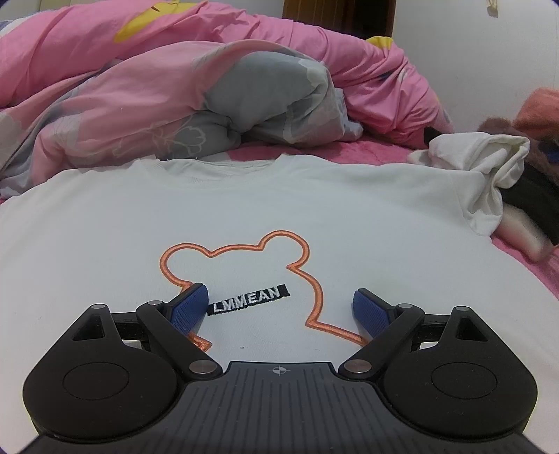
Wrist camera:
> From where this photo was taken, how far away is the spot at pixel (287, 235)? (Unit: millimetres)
204 millimetres.
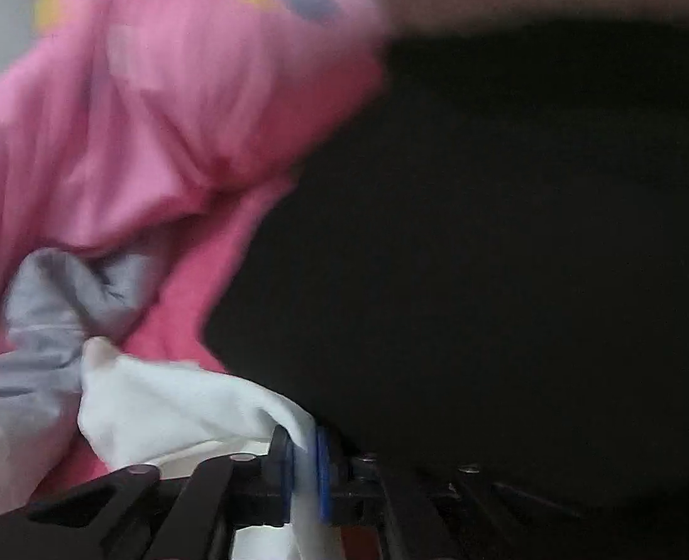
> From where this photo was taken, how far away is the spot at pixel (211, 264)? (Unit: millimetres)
337 millimetres.
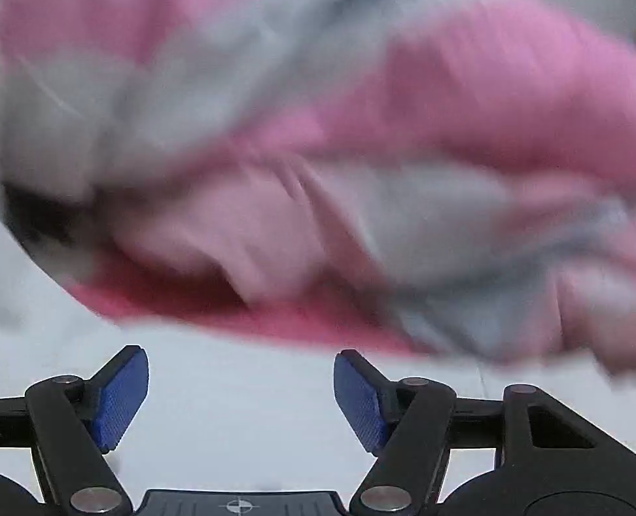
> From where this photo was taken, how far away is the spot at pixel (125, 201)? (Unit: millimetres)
332 millimetres.
